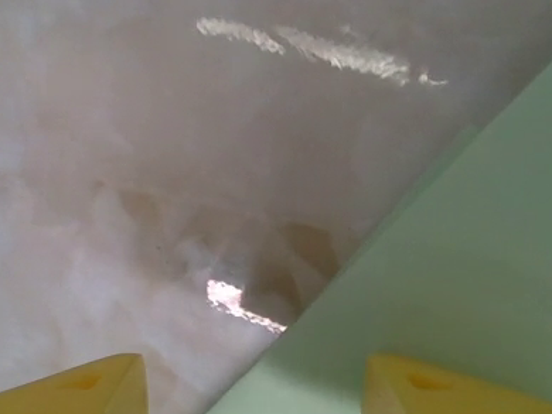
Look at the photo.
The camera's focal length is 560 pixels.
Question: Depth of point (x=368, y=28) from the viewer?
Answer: 8.9 centimetres.

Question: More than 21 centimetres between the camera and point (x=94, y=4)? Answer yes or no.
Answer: No.

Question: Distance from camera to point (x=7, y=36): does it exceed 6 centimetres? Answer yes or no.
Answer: Yes.

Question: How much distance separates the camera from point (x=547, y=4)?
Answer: 7.9 centimetres.

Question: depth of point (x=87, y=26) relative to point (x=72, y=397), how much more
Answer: 3.3 centimetres.

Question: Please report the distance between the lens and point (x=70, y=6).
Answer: 10.8 centimetres.

